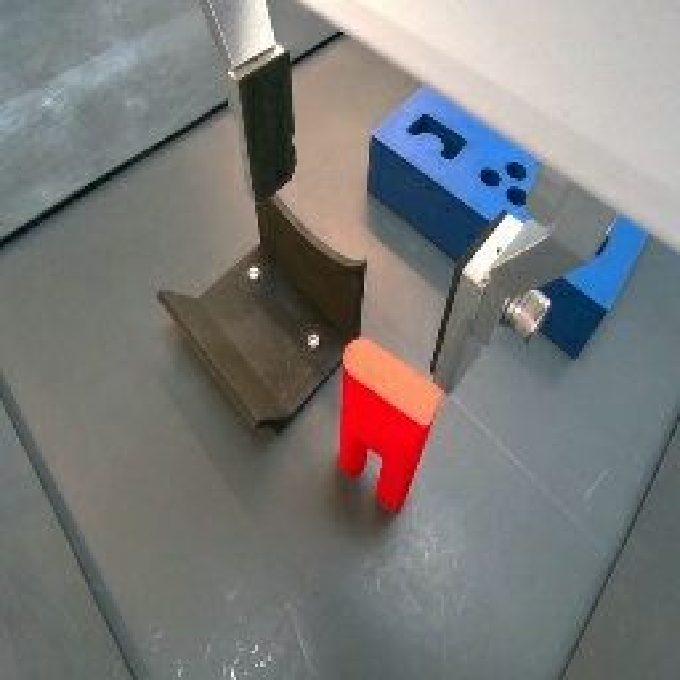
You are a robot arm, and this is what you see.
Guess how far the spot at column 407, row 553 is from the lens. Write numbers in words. twenty-seven centimetres
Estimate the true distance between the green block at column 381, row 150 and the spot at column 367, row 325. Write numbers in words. not in the image
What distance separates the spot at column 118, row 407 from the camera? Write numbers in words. thirty-two centimetres
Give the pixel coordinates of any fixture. column 266, row 325
